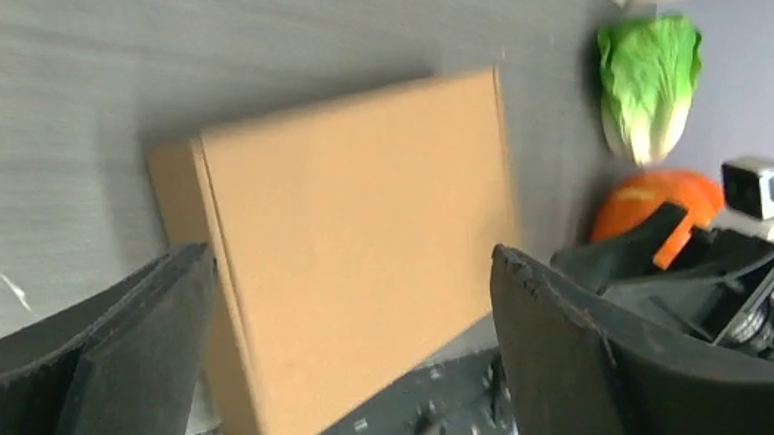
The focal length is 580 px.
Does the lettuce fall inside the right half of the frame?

yes

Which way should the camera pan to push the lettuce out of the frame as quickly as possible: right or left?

left

